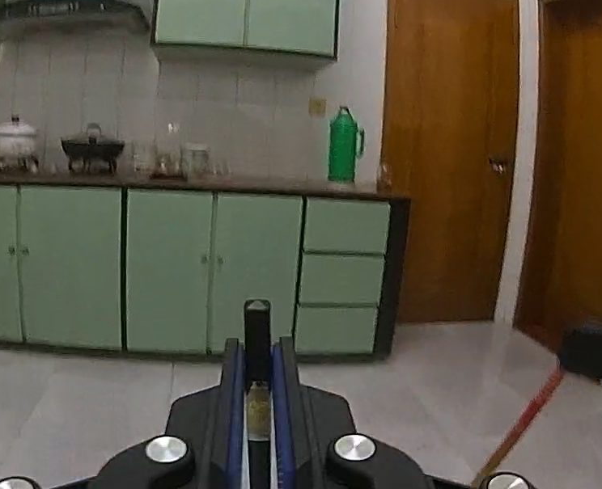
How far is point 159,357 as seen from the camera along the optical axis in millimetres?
2103

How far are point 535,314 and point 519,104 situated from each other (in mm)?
1280

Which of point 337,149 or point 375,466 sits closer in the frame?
point 375,466

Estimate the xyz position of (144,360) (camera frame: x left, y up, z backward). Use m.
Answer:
(0.676, -0.512, -2.053)

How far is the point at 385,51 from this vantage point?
251.0cm

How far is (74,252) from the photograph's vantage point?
189.8cm

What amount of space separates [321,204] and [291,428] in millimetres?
1966

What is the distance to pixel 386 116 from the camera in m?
2.588

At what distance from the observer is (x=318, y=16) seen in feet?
6.474

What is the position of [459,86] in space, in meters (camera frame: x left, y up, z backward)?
(-0.921, 0.886, -2.635)

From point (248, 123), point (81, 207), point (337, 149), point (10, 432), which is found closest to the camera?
point (10, 432)

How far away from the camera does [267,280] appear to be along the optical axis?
2070mm

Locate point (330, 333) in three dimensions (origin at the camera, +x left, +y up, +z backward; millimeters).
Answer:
(-133, -394, -2175)

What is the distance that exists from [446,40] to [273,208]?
58.46 inches

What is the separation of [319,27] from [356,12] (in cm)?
58.8

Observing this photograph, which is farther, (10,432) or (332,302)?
(332,302)

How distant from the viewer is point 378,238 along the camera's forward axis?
2116 mm

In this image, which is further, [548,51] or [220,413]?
[548,51]

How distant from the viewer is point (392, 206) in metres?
2.099

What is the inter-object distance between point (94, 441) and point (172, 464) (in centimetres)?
160.1

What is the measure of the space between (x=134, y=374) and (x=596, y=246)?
2.325 m

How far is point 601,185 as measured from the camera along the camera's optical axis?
7.378ft

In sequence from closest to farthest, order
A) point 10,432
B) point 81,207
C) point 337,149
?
point 10,432 → point 81,207 → point 337,149
